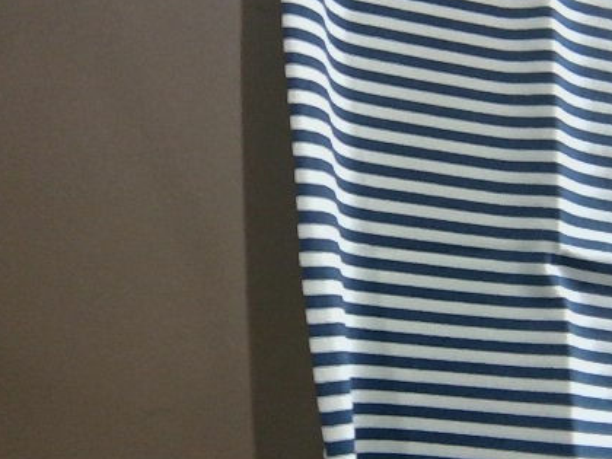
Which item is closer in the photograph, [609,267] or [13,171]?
[13,171]

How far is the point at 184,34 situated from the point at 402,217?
8.0cm

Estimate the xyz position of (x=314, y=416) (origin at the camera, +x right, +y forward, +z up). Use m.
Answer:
(0.002, 0.180, -0.049)

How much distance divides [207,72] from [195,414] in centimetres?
9.0

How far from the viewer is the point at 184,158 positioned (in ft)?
0.584

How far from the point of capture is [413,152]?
20.0 centimetres

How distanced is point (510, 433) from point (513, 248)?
0.053 m

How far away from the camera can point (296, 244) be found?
7.19 inches

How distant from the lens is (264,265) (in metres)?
0.180

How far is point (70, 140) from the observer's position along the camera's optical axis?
173mm

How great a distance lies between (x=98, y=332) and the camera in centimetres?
17.2

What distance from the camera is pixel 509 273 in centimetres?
20.3

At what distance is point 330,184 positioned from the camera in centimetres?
18.2

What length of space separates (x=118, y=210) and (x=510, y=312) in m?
0.116

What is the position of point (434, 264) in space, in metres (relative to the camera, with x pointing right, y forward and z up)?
(0.037, 0.198, -0.010)

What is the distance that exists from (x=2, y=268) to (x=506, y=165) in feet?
0.476

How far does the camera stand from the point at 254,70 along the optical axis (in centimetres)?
18.3

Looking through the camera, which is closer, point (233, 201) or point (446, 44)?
point (233, 201)

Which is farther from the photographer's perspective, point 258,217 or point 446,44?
point 446,44

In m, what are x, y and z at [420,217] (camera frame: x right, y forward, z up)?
(0.033, 0.198, 0.003)
